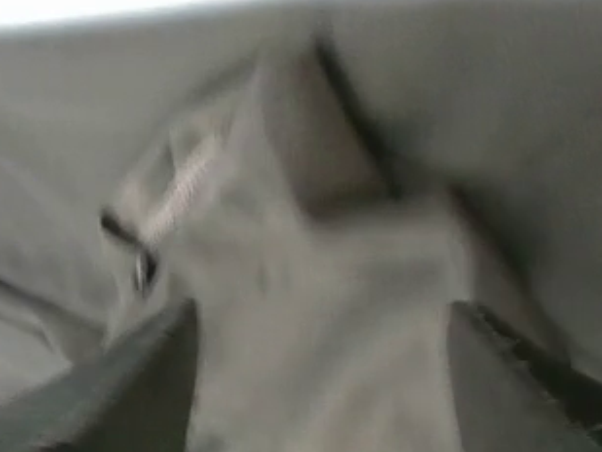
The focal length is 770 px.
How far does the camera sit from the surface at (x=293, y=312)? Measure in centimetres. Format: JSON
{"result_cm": 21.3}
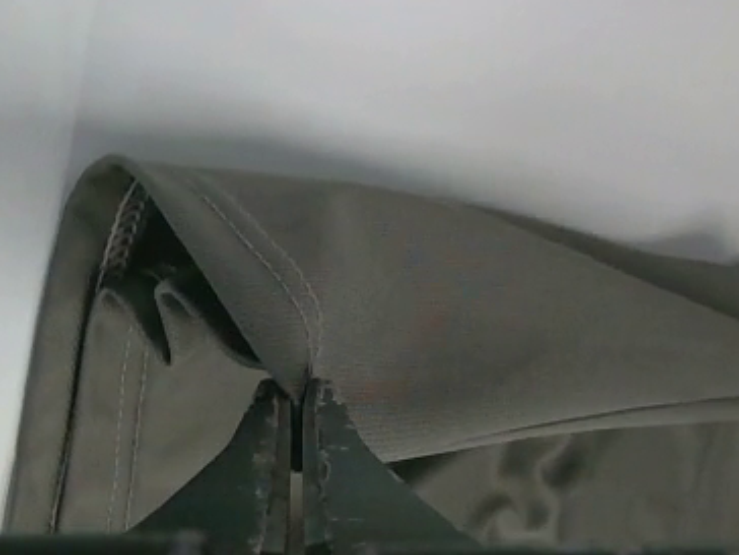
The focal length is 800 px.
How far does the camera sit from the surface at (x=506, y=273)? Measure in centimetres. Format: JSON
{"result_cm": 26.2}
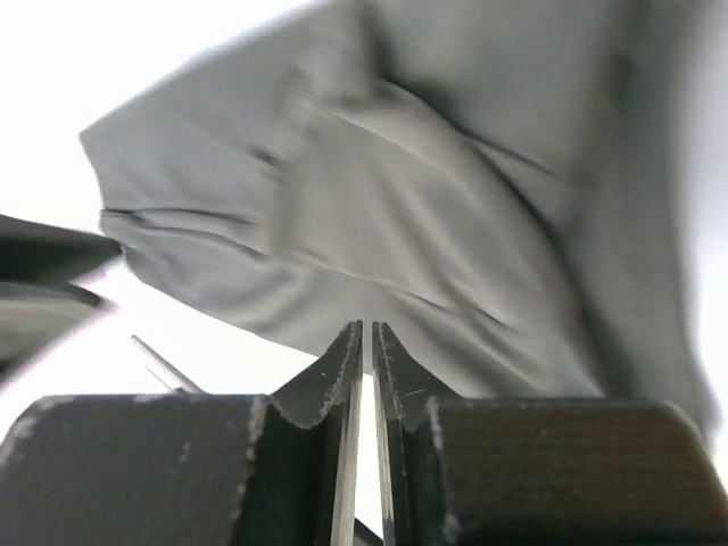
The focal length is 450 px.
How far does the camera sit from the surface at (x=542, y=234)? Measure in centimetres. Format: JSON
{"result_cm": 18.8}
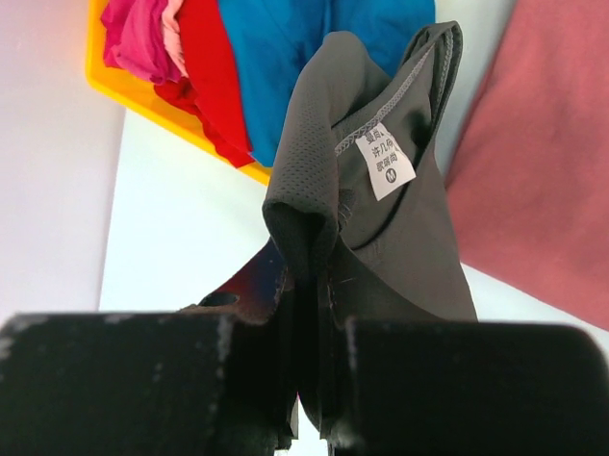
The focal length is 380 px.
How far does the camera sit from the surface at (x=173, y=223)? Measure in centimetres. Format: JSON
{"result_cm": 50.5}
